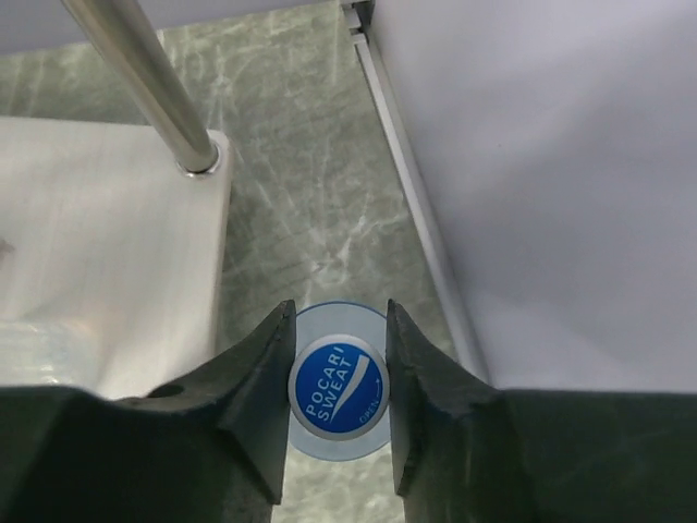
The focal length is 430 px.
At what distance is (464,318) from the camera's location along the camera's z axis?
13.66 inches

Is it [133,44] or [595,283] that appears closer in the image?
[133,44]

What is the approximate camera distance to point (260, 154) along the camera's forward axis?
0.355 metres

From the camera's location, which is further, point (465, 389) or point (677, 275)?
point (677, 275)

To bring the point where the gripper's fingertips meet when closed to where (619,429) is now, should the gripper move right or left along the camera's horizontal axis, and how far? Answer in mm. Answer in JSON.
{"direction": "right", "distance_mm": 25}

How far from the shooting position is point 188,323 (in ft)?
0.840

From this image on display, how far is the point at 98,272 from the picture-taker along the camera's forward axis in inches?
10.18

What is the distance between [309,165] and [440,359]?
28.8cm

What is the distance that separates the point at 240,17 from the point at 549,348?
373 millimetres

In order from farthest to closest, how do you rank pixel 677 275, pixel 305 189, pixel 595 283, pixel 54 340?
pixel 305 189 > pixel 54 340 > pixel 595 283 > pixel 677 275

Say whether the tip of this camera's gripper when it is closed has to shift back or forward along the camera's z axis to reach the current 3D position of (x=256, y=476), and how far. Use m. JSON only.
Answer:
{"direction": "back", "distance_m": 0.061}

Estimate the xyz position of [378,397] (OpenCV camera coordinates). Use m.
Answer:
(0.006, 0.039, 0.121)

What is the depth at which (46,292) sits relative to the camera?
0.253 meters

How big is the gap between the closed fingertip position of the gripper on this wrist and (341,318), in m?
0.016

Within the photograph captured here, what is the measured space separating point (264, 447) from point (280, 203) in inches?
10.61

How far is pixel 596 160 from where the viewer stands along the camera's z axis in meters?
0.184

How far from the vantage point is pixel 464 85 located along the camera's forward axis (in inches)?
11.16

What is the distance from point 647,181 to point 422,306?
0.648 feet

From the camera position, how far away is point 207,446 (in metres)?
0.062

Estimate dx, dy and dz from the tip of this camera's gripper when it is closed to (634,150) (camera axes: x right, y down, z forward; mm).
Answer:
(112, -60, 14)

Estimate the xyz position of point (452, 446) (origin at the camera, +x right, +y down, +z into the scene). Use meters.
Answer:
(0.011, 0.022, 0.051)

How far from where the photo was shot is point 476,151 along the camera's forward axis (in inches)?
11.44

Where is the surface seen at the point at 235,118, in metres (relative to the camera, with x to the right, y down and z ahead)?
(-0.102, -0.119, 0.361)

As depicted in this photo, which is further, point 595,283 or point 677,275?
point 595,283

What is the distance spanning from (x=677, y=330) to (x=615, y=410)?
0.170 m

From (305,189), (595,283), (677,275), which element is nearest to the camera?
(677,275)
